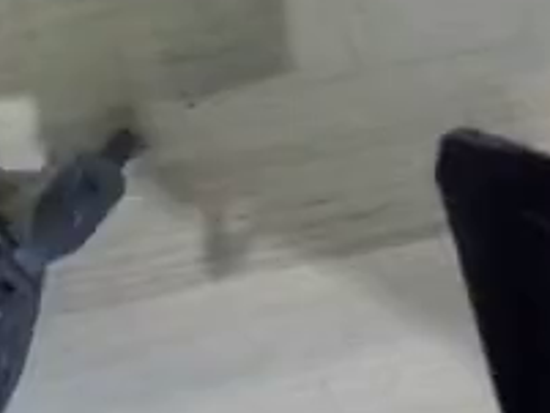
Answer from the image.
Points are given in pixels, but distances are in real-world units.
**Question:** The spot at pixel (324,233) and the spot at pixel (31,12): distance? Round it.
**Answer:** Around 11cm

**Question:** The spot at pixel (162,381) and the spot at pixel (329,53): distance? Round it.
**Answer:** Around 12cm

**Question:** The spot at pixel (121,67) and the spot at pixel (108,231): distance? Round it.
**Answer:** Around 5cm

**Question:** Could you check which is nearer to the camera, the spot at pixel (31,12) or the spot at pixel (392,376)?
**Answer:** The spot at pixel (31,12)

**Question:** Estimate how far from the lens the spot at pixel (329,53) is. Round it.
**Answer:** Around 28cm

